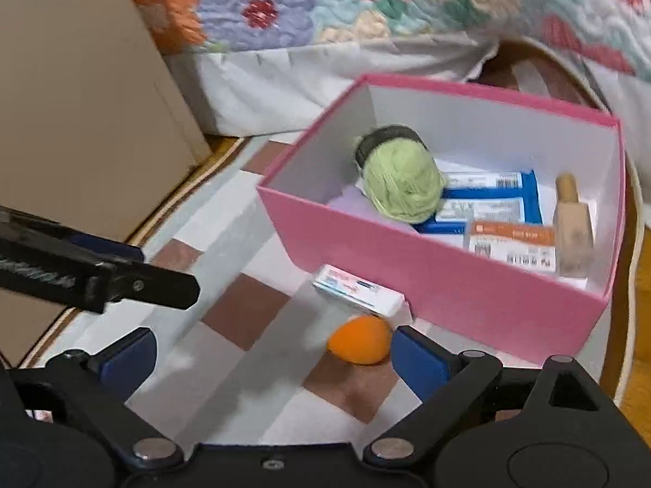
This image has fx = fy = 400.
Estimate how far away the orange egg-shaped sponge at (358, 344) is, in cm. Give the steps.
Actual span: about 4.0 cm
Opposite edges: (356, 365), (361, 315)
Span in pixels = sqrt((361 - 356)^2 + (365 - 315)^2) = 50 px
Distance from the camera = focal length * actual span / span in pixels = 400 * 4.0 / 50 = 32.0 cm
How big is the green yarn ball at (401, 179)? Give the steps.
Actual span: about 8.2 cm
Opposite edges: (376, 147), (431, 215)
Span in pixels = sqrt((431 - 376)^2 + (215 - 147)^2) = 87 px
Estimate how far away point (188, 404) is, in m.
0.340
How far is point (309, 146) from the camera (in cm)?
37.3
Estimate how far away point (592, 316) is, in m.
0.180
